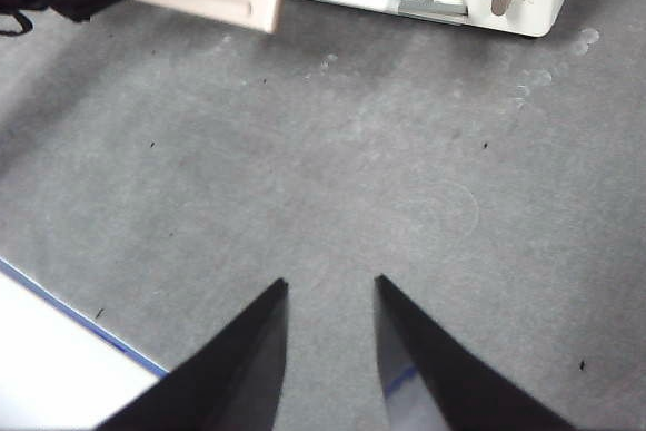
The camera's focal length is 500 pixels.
<question>Should you shift left or right to be lined up with the beige handle @ (x=249, y=8)?
1. left
2. right</question>
<answer>1</answer>
<question>I'd like to know the vertical offset, gripper frame, from my fingers' line to the beige handle @ (x=249, y=8).
1. up by 50 mm
2. down by 50 mm</question>
<answer>1</answer>
<question>How far forward is the beige handle @ (x=249, y=8), measured from the fingertips along where the gripper points?
1. 212 mm
2. 305 mm
3. 438 mm</question>
<answer>2</answer>
